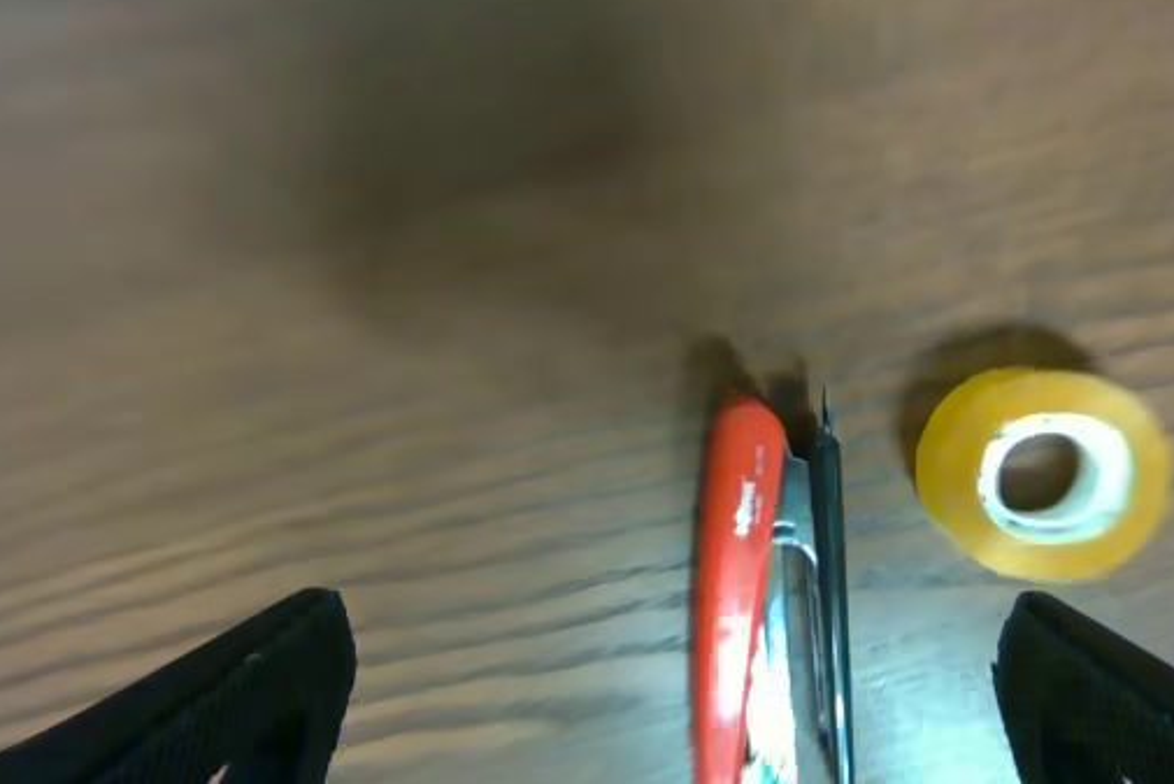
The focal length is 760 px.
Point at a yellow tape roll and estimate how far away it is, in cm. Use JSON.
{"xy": [1068, 540], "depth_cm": 18.2}
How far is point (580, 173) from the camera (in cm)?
19.5
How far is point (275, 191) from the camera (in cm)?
19.6
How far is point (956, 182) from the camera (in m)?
0.20
